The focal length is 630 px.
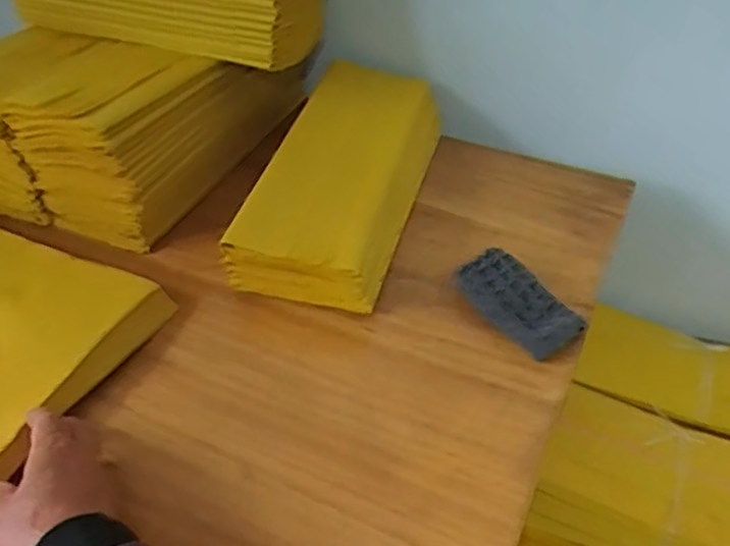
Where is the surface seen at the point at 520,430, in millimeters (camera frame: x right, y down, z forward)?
(113, 114, 455)

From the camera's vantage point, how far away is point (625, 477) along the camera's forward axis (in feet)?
2.032

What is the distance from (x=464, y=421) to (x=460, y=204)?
0.250m

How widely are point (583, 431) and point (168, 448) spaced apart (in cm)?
40.6

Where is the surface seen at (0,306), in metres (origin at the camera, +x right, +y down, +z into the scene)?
(-0.297, 0.027, 0.511)

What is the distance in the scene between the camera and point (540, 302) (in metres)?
0.509

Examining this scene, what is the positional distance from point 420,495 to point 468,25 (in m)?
0.602

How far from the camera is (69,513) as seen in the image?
0.339 metres

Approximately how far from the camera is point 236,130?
0.658m

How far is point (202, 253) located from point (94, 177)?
113mm

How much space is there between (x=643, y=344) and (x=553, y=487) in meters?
0.216

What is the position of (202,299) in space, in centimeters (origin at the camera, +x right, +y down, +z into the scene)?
(-14.3, 2.4, 55.3)

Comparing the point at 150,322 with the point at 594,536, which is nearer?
the point at 150,322

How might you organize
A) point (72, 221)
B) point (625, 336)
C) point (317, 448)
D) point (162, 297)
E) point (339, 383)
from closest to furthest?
1. point (317, 448)
2. point (339, 383)
3. point (162, 297)
4. point (72, 221)
5. point (625, 336)

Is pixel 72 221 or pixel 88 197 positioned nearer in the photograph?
pixel 88 197

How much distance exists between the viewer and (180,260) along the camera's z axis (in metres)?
0.589

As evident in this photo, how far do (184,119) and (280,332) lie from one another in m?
0.230

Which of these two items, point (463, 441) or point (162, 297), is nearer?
point (463, 441)

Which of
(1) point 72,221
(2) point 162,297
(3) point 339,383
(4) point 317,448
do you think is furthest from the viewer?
(1) point 72,221

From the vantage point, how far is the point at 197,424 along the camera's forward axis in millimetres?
461

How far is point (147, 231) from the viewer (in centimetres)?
58.6

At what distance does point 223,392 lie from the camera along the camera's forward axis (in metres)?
0.480

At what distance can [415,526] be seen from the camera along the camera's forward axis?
15.92 inches
